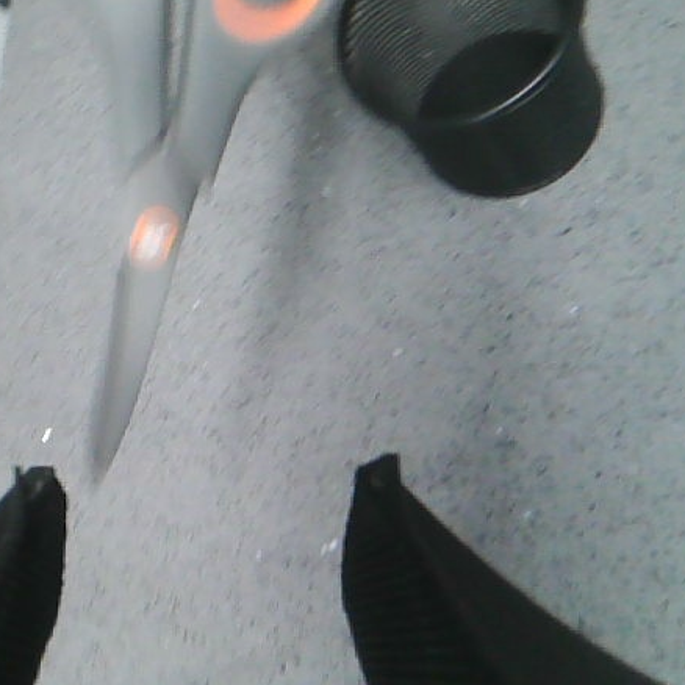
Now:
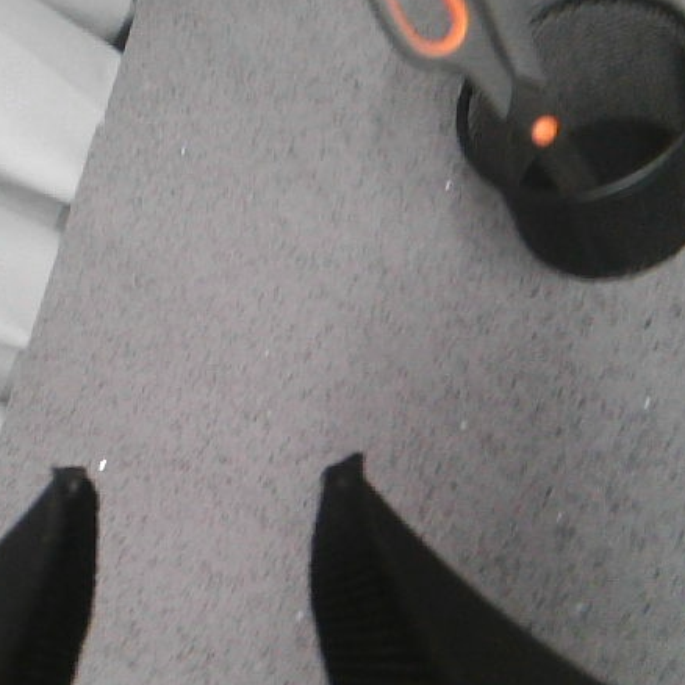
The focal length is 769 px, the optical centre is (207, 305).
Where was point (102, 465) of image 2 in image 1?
[47, 434]
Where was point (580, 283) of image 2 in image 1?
[495, 200]
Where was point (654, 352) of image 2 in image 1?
[571, 258]
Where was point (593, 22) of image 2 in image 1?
out of view
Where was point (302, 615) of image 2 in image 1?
[261, 558]
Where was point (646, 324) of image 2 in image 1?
[565, 232]
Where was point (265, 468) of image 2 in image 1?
[209, 419]
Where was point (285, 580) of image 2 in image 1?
[241, 527]
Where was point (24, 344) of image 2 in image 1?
out of view
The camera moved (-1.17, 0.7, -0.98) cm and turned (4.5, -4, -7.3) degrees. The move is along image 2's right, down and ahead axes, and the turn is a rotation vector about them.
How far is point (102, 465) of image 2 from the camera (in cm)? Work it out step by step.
Match in image 1: (47, 434)
Lens distortion: small
Corrected for the turn = (47, 434) rotated by (-4.5, 4, 7.3) degrees = (81, 477)
Shift in x = 81 - 102 = -21 px
Pixels from centre = 81 - 207 = -126 px
Depth = (focal length * move right - pixels from centre * move ahead) / shift = (769 * (-1.17) - (-126) * (-0.98)) / (-21) = (-899.73 - 123.48) / (-21) = -1023.21 / (-21) = 48.7 cm
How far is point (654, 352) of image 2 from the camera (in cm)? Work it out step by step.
Match in image 1: (571, 258)
Lens distortion: small
Corrected for the turn = (571, 258) rotated by (-4.5, 4, 7.3) degrees = (639, 370)
Shift in y = 370 - 352 = 18 px
Pixels from centre = 370 - 305 = 65 px
Depth = (focal length * move down - pixels from centre * move ahead) / shift = (769 * 0.7 - 65 * (-0.98)) / 18 = (538.3 - (-63.7)) / 18 = 602 / 18 = 33.4 cm
